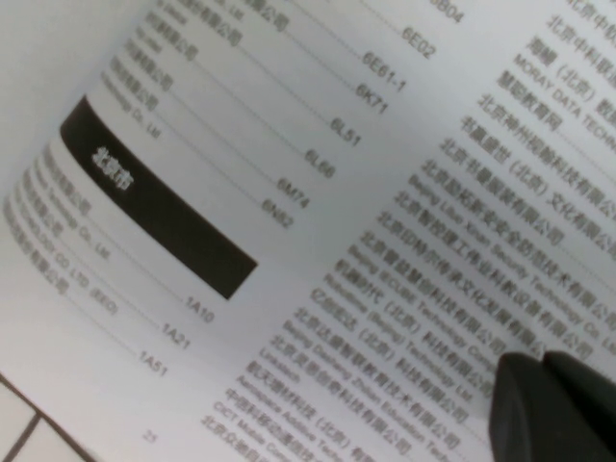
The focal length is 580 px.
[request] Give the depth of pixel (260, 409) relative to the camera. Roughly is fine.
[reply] 14 centimetres.
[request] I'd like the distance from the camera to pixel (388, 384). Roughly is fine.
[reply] Estimated at 13 centimetres.
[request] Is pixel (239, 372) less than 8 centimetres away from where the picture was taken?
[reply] No.
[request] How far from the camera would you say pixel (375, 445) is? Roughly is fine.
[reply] Estimated at 14 centimetres.
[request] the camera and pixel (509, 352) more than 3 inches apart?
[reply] Yes.
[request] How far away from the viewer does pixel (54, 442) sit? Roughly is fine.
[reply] Estimated at 17 centimetres.
